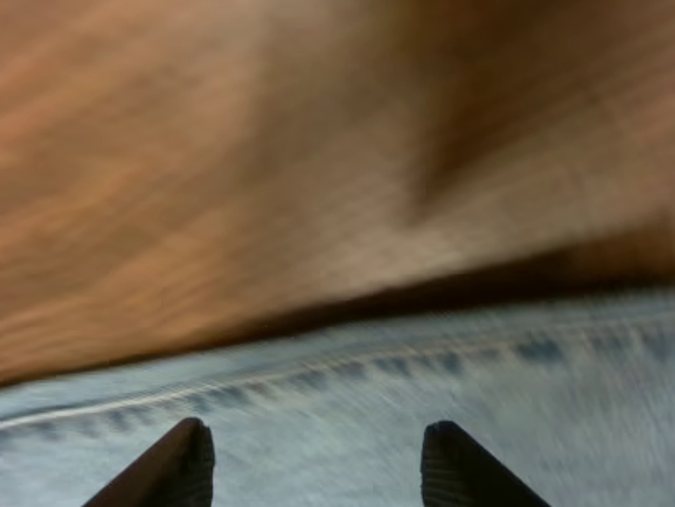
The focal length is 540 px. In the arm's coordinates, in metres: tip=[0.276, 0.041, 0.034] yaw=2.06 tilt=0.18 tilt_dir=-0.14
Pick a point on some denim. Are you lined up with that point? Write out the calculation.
Denim: pixel (575, 380)
Going straight down, the gripper lands at: (334, 299)
Error right in the picture ≈ 0.062 m
Error up in the picture ≈ -0.018 m
Picture right, in the arm's axes = (cos(yaw), sin(yaw)) = (cos(2.06), sin(2.06)) = (-0.470, 0.883)
Picture up, in the arm's axes = (-sin(yaw), cos(yaw)) = (-0.883, -0.470)
Move = error right × picture right + error up × picture up = 0.062 × (-0.470, 0.883) + (-0.018) × (-0.883, -0.470) = (-0.013, 0.063) m
Target = tip + move = (0.276, 0.041) + (-0.013, 0.063) = (0.263, 0.104) m
Length of the move = √((-0.013)² + 0.063²) = 0.064 m
Lined up (within 0.02 m)? 0.064 ≥ 0.02, so no
